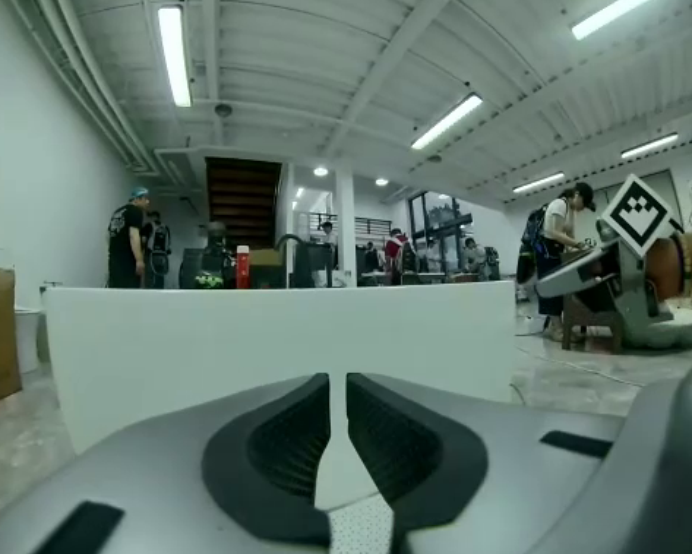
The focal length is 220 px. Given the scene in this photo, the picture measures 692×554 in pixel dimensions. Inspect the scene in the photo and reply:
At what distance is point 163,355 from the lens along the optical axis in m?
0.313

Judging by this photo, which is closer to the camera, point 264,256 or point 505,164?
point 264,256

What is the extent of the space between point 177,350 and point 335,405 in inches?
13.17

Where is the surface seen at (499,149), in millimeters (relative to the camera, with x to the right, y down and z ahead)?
(2762, -2240, 3172)

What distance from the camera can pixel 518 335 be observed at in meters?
1.997

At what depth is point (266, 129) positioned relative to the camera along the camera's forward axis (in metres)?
2.732

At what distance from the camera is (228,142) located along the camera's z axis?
2.749m

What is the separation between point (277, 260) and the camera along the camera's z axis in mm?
2947

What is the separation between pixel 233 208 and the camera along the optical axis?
153.51 inches

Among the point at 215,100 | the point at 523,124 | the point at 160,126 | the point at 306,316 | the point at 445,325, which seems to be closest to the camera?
the point at 306,316

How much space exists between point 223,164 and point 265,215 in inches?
51.66

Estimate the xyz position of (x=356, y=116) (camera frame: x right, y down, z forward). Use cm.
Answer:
(14.5, -201.9, 239.8)

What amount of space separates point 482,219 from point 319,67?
17.747 feet

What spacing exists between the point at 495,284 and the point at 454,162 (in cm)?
398.8

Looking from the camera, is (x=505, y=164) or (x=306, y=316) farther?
(x=505, y=164)

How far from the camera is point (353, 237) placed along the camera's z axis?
347.4 cm

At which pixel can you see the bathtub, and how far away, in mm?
[275, 339], 401 mm

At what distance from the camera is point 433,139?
312.1cm
